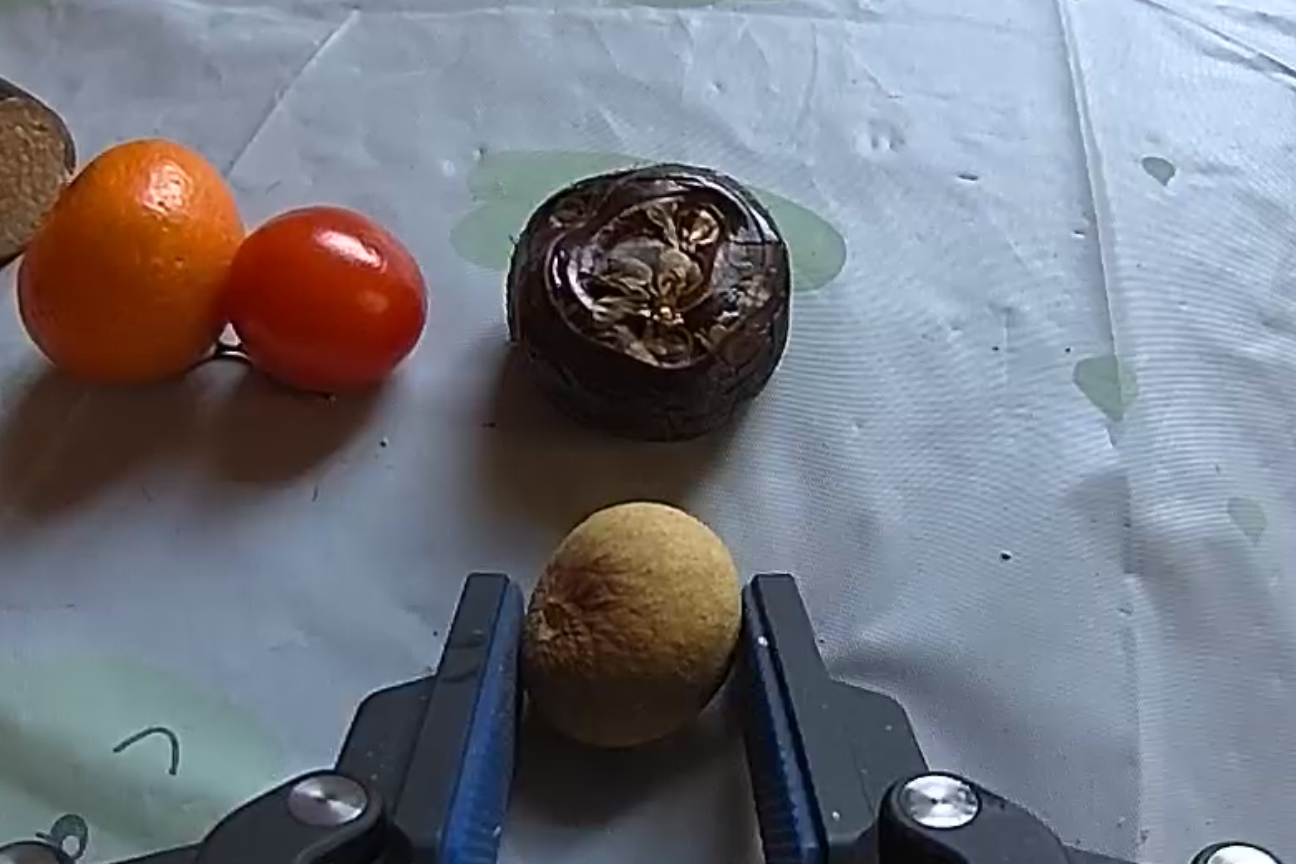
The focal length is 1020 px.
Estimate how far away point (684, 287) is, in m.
0.138
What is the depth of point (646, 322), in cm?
13.5
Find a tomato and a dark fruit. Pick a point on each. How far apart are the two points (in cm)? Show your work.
Tomato: at (327, 299), depth ≈ 14.3 cm
Dark fruit: at (651, 299), depth ≈ 13.6 cm
Gap in the image plane ≈ 4.6 cm
Depth gap = 14.3 − 13.6 = 0.7 cm
Distance = √(gap in the image plane² + depth gap²) = √(4.6² + 0.7²) = 4.7 cm
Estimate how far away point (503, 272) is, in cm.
17.1
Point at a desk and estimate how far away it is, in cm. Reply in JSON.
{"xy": [1132, 246], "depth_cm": 16.8}
